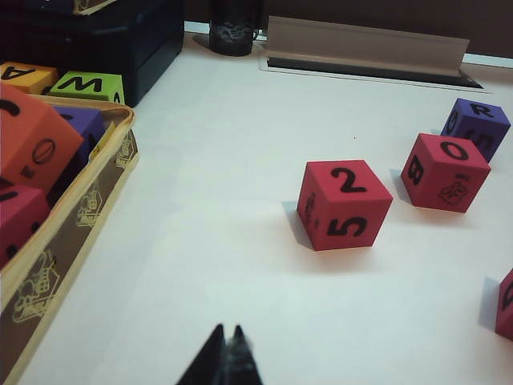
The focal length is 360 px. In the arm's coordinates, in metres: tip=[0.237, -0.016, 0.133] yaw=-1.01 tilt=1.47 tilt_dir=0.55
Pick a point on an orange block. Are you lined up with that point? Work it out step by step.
Orange block: pixel (40, 143)
Spot straight below the gripper: below the picture
Gap right in the picture: about -0.129 m
Gap up in the picture: about 0.148 m
Picture right, in the arm's axes = (cos(yaw), sin(yaw)) = (cos(-1.01), sin(-1.01)) = (0.532, -0.847)
Picture up, in the arm's axes = (-sin(yaw), cos(yaw)) = (0.847, 0.532)
Move = gap right * picture right + gap up * picture up = -0.129 * (0.532, -0.847) + 0.148 * (0.847, 0.532) = (0.057, 0.188) m
New position = tip + move = (0.237, -0.016) + (0.057, 0.188) = (0.294, 0.172) m
Length of the move = sqrt(0.057^2 + 0.188^2) = 0.196 m
Lined up (within 0.02 m)? 0.196 >= 0.02, so no
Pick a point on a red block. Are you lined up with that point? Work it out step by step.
Red block: pixel (345, 202)
Spot straight below the gripper: below the picture
Gap right in the picture: about 0.071 m
Gap up in the picture: about 0.150 m
Picture right, in the arm's axes = (cos(yaw), sin(yaw)) = (cos(-1.01), sin(-1.01)) = (0.532, -0.847)
Picture up, in the arm's axes = (-sin(yaw), cos(yaw)) = (0.847, 0.532)
Move = gap right * picture right + gap up * picture up = 0.071 * (0.532, -0.847) + 0.150 * (0.847, 0.532) = (0.165, 0.020) m
New position = tip + move = (0.237, -0.016) + (0.165, 0.020) = (0.402, 0.004) m
Length of the move = sqrt(0.165^2 + 0.020^2) = 0.166 m
Lined up (within 0.02 m)? 0.166 >= 0.02, so no
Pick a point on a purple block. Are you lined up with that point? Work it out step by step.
Purple block: pixel (478, 122)
Spot straight below the gripper: below the picture
Gap right in the picture: about 0.247 m
Gap up in the picture: about 0.318 m
Picture right, in the arm's axes = (cos(yaw), sin(yaw)) = (cos(-1.01), sin(-1.01)) = (0.532, -0.847)
Picture up, in the arm's axes = (-sin(yaw), cos(yaw)) = (0.847, 0.532)
Move = gap right * picture right + gap up * picture up = 0.247 * (0.532, -0.847) + 0.318 * (0.847, 0.532) = (0.401, -0.040) m
New position = tip + move = (0.237, -0.016) + (0.401, -0.040) = (0.638, -0.056) m
Length of the move = sqrt(0.401^2 + (-0.040)^2) = 0.403 m
Lined up (within 0.02 m)? 0.403 >= 0.02, so no
